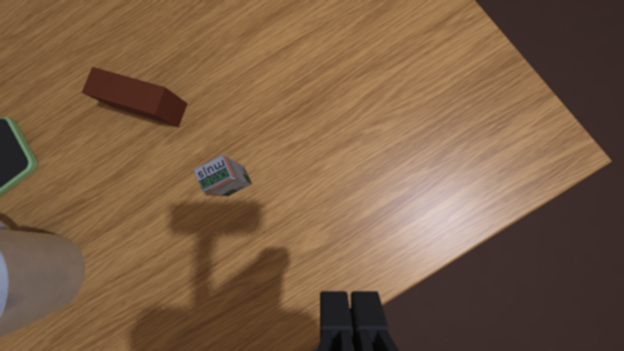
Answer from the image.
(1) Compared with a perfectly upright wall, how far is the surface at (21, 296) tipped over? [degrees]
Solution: 5
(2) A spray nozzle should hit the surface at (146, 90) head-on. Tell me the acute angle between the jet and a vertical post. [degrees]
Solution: 0
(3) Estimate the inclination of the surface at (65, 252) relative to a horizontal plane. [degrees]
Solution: 81
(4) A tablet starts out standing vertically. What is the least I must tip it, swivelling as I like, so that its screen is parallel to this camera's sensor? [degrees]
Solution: 80
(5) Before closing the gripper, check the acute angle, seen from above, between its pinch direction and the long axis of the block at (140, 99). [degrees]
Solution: 18
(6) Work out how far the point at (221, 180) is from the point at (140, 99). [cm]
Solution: 11.1
